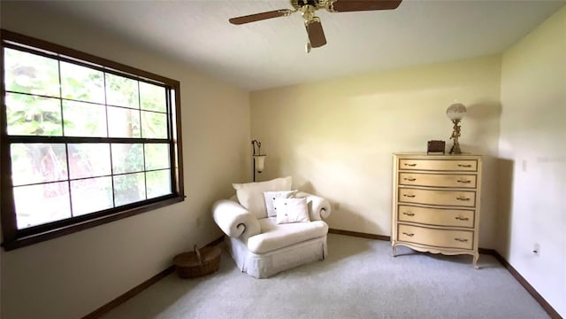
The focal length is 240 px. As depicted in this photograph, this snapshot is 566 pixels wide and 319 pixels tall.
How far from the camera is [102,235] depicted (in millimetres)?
2008

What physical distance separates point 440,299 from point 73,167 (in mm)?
3286

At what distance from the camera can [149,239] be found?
94.4 inches

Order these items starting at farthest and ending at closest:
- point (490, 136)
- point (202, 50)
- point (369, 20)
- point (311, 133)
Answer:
point (311, 133)
point (490, 136)
point (202, 50)
point (369, 20)

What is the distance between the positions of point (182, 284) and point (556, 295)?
3.18 m

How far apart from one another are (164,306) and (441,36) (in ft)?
11.5

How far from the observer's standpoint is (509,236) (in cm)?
252

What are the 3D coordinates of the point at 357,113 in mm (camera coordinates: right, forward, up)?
(1083, 3434, 660)

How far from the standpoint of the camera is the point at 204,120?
10.4ft

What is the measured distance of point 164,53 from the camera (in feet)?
8.00

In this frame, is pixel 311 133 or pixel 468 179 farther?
pixel 311 133

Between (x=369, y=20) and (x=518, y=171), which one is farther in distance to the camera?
(x=518, y=171)

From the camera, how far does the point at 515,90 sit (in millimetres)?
2455

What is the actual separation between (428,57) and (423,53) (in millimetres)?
185

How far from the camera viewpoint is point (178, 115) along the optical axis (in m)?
2.75

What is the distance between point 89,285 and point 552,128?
3.95 meters

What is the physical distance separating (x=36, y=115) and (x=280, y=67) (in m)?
2.30

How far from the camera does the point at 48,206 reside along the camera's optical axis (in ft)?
5.77

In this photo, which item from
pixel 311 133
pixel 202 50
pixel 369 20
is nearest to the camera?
pixel 369 20

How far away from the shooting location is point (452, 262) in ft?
8.84

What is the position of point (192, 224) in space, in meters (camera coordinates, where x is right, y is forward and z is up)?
(-1.13, 2.95, -0.81)

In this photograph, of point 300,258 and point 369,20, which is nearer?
point 369,20

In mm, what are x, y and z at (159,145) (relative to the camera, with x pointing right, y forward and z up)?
(-1378, 2646, 153)
